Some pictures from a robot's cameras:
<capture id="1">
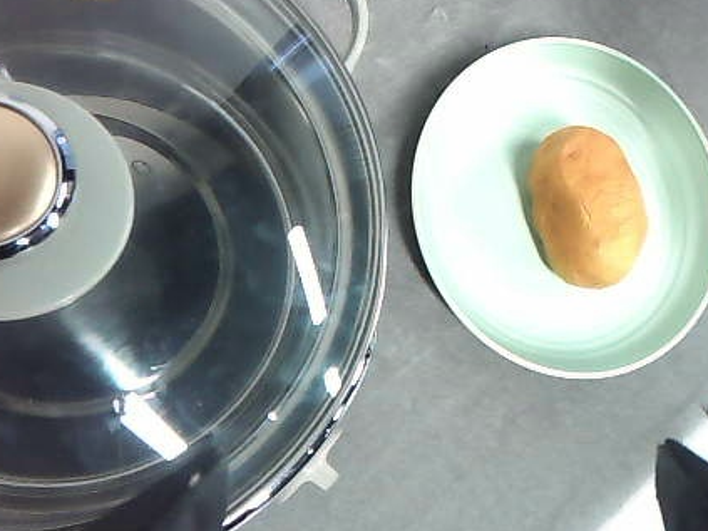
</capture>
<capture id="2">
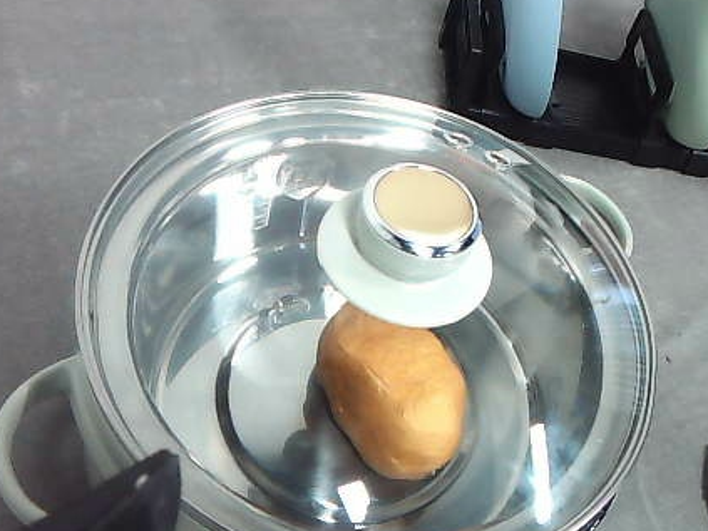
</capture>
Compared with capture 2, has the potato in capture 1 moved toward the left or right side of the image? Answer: Right
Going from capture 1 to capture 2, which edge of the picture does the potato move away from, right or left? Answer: Right
